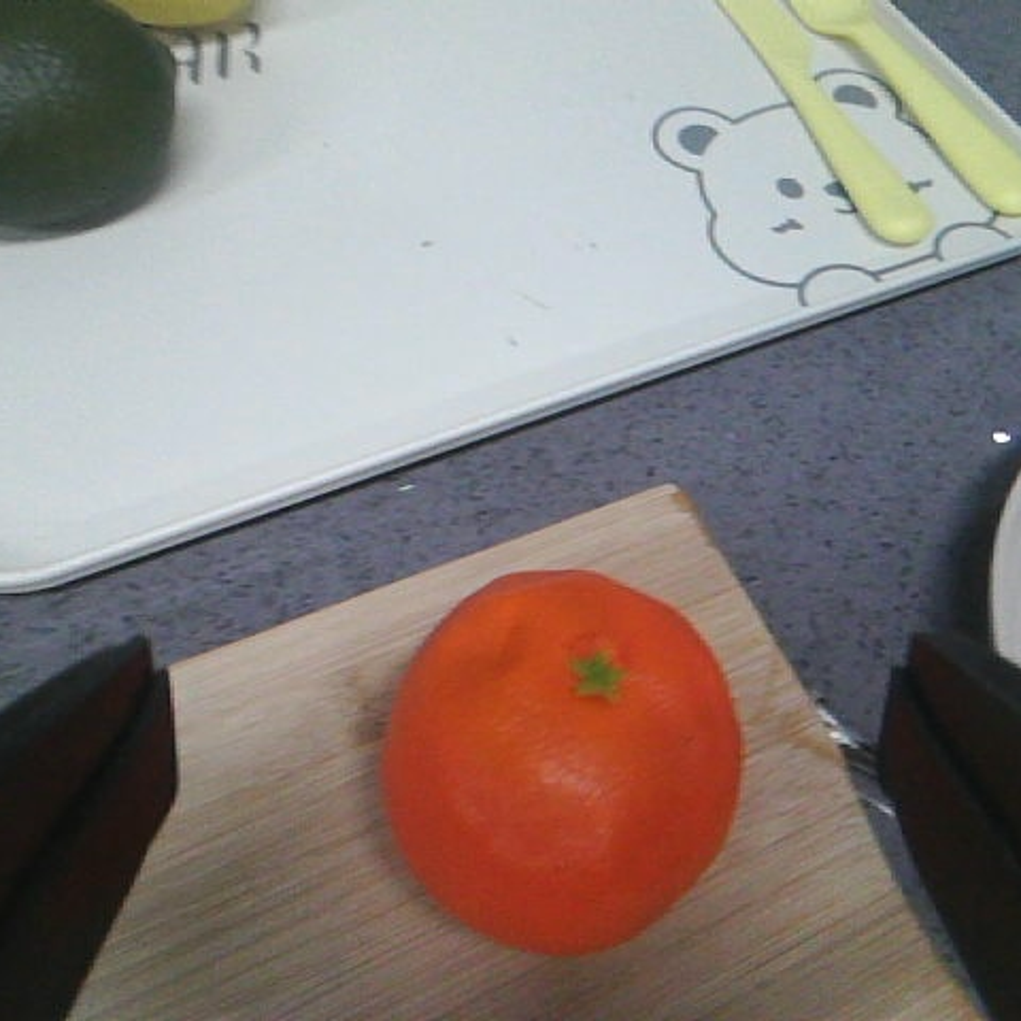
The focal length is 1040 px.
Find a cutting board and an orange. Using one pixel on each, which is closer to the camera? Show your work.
Cutting board: pixel (275, 905), depth ~ 21.5 cm
Orange: pixel (562, 749), depth ~ 17.5 cm
Comparison: 17.5 < 21.5
Answer: orange
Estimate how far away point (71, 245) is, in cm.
32.4
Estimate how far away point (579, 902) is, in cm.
17.2
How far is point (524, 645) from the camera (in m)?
0.187
